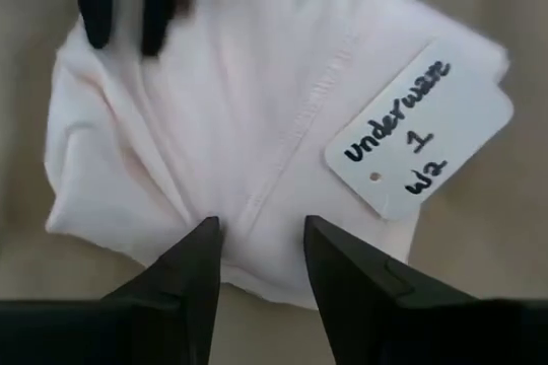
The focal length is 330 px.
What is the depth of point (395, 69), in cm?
10.0
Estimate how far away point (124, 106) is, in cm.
10.2
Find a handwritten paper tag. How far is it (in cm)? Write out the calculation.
Pixel: (417, 121)
Edges: (356, 193), (473, 77)
Size in pixels = √((473 − 356)² + (193 − 77)²) = 165 px
Real size ≈ 5.0 cm
Depth = focal length × real size ÷ size in pixels = 330 × 5.0 ÷ 165 = 10.0 cm
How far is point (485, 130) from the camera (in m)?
0.103
